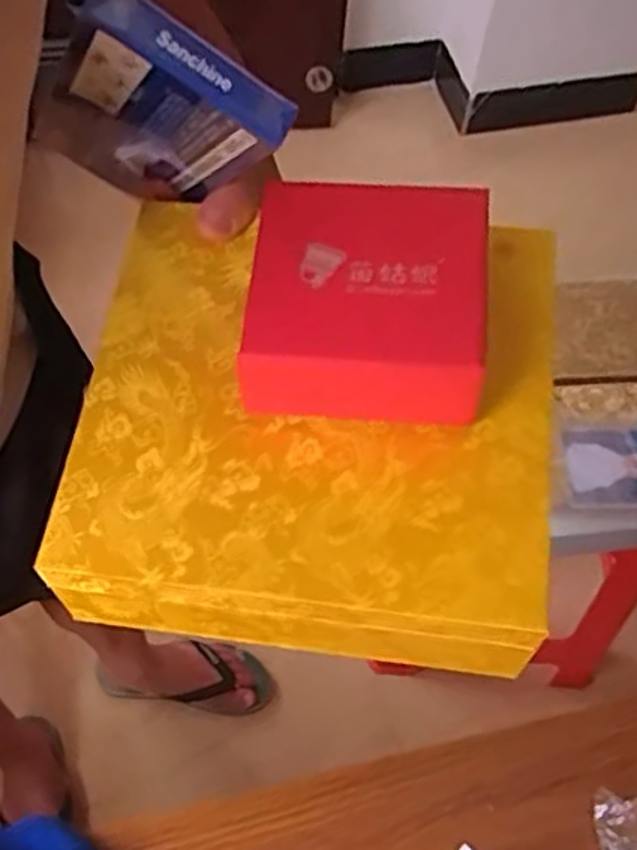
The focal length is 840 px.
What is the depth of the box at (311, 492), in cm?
44.0
